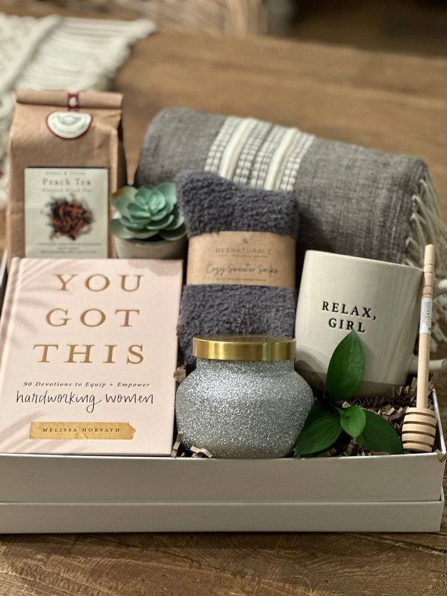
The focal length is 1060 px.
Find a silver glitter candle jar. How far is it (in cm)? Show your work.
Position in the image: (243, 397)
Edges: (175, 414), (305, 381)
Apparent size = √((305 - 175)² + (414 - 381)²) = 134 px
Actual size ≈ 9.6 cm
Depth = focal length · actual size / apparent size = 1060 · 9.6 / 134 = 75.9 cm
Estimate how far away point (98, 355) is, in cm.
83.6
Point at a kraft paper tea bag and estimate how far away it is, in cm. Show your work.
Position in the image: (64, 174)
Edges: (53, 256), (75, 93)
Apparent size = √((75 - 53)² + (256 - 93)²) = 164 px
Actual size ≈ 14.7 cm
Depth = focal length · actual size / apparent size = 1060 · 14.7 / 164 = 95.0 cm
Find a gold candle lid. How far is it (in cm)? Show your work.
Position in the image: (243, 347)
Edges: (192, 346), (294, 349)
Apparent size = √((294 - 192)² + (349 - 346)²) = 102 px
Actual size ≈ 7.4 cm
Depth = focal length · actual size / apparent size = 1060 · 7.4 / 102 = 76.9 cm
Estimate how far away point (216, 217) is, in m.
0.901
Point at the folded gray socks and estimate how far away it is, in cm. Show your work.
Position in the image: (234, 300)
Edges: (230, 181), (237, 333)
Apparent size = √((237 - 230)² + (333 - 181)²) = 152 px
Actual size ≈ 12.7 cm
Depth = focal length · actual size / apparent size = 1060 · 12.7 / 152 = 88.6 cm
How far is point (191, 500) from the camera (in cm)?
76.3
